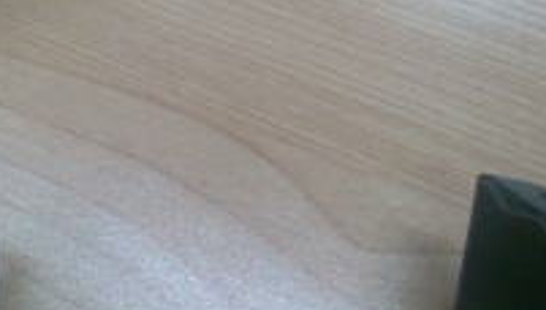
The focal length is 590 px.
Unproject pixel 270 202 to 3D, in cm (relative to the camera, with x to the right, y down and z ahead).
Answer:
(-0.1, 0.9, 11.4)

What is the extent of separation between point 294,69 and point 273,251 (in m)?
0.042

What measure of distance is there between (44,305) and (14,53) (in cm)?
5.7

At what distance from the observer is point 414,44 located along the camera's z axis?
13.7 cm

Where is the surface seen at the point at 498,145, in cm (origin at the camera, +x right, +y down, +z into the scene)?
(4.4, -0.2, 12.7)

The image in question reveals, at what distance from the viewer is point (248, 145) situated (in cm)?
11.9

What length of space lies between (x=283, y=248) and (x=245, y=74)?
4.0 cm

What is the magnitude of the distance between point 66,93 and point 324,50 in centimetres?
5.7

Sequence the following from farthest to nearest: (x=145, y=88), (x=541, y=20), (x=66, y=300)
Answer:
(x=541, y=20), (x=145, y=88), (x=66, y=300)

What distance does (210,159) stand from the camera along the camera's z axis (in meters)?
0.116

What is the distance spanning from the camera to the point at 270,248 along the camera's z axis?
0.109 meters

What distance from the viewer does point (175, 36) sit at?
13.0 cm

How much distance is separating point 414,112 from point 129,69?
60 mm

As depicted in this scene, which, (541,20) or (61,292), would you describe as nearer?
(61,292)

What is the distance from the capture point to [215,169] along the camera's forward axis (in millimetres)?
115

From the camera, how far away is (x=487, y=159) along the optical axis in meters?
0.125

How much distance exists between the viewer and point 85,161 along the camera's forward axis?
11.2 cm

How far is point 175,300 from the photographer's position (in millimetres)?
102

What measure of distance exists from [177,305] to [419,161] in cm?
5.6

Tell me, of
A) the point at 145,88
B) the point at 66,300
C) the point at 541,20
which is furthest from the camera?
the point at 541,20

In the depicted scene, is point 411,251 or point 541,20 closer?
point 411,251

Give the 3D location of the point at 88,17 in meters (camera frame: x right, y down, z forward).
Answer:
(-0.042, -0.031, 0.130)

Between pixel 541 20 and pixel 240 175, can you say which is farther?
pixel 541 20
